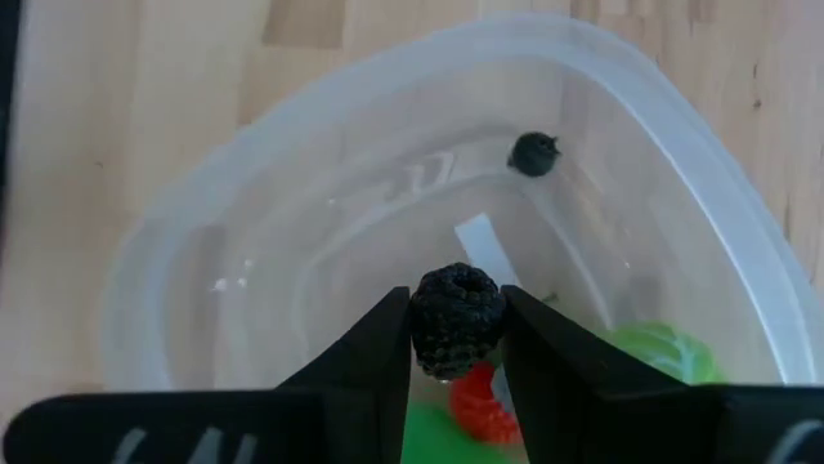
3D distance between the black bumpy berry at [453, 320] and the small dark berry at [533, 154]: 0.076 metres
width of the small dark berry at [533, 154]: 0.015 metres
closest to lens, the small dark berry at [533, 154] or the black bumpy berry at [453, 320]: the black bumpy berry
